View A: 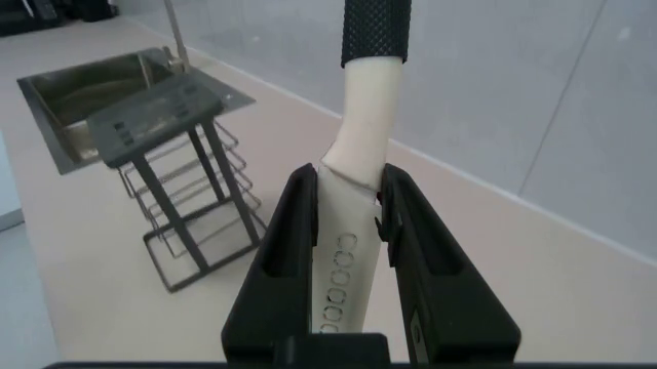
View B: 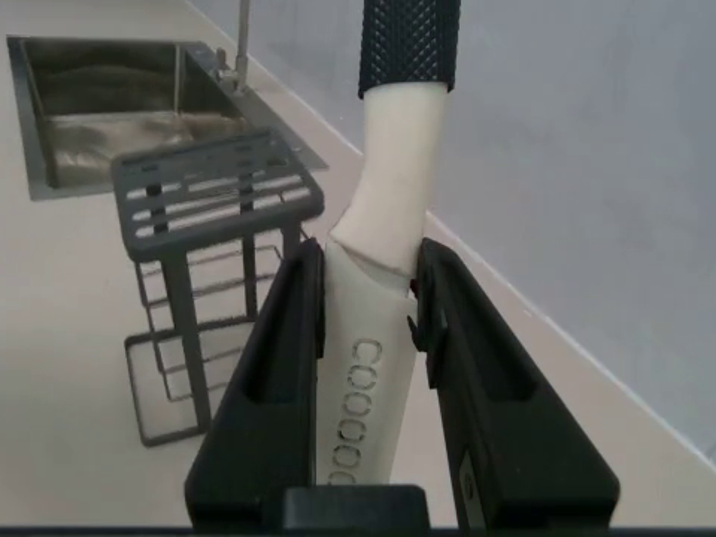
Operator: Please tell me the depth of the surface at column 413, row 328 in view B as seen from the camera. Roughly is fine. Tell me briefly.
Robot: Depth: 12 cm.
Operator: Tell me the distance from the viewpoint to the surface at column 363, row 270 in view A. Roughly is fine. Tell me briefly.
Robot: It's 12 cm away.
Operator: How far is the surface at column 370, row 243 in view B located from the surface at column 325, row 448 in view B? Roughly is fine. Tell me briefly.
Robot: Just about 5 cm.
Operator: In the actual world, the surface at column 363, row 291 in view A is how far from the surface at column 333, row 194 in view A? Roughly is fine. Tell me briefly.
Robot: It comes to 4 cm.
